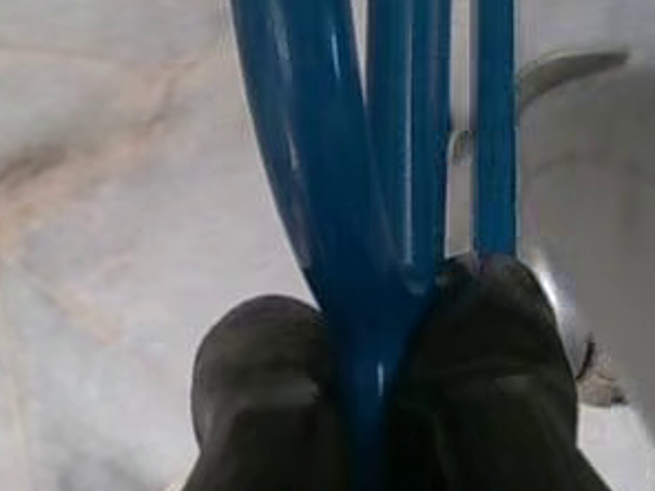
depth of the surface at (147,288)
Round it.
Answer:
Its depth is about 0.63 m.
What's the distance to the surface at (5,465) from the camera position? Round it.
Answer:
That's 0.65 m.
Judging from the image, how far is the surface at (198,257) from the surface at (412,379)? Round it.
Answer:
Roughly 0.55 m in a straight line.
Guess how far the surface at (198,257) is from the lens. Round it.
Answer:
Estimated at 0.62 m.
Pick the nearer of the surface at (217,47) and the surface at (308,251).
Answer:
The surface at (308,251), it seems.
